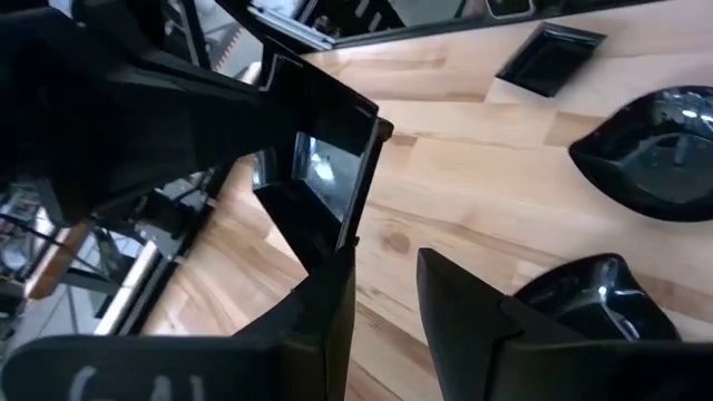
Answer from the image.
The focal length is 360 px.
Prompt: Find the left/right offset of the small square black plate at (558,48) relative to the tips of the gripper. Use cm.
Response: right: 16.5

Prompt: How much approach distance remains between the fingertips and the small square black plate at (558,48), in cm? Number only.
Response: 24.6

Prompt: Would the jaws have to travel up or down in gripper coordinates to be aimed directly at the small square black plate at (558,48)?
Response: up

